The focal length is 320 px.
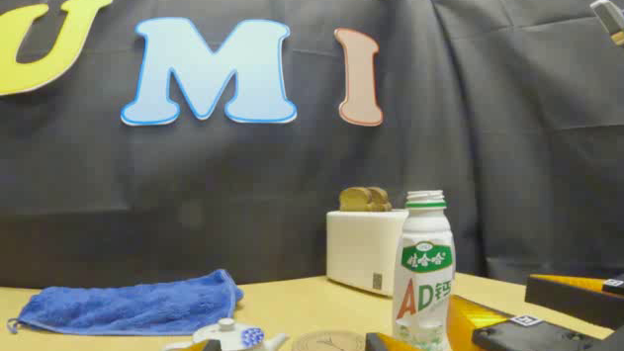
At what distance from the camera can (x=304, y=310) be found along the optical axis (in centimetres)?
52.1

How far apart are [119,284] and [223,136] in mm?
460

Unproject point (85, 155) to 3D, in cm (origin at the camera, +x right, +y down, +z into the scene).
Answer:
(-49.7, -6.4, 57.9)

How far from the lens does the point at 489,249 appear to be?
718 millimetres

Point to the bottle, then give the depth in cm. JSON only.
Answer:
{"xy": [423, 278], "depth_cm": 27.1}

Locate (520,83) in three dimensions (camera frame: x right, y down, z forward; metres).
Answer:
(0.541, -0.285, 0.666)

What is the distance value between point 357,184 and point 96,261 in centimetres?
69.8

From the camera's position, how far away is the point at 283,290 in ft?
2.205

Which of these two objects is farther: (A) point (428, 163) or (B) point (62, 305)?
(A) point (428, 163)

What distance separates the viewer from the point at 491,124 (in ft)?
2.414

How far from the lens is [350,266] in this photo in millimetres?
657

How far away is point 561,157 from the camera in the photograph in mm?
587

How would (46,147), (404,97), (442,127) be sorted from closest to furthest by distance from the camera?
(46,147) < (442,127) < (404,97)

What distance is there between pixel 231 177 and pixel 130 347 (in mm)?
475

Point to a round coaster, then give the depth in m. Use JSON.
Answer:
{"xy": [327, 347], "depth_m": 0.356}

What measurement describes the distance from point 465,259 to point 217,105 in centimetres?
77.5

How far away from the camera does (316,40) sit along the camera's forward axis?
2.785ft

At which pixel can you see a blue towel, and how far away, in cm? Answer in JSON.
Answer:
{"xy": [132, 306], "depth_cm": 41.8}

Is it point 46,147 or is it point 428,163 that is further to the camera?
point 428,163

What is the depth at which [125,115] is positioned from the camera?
624mm
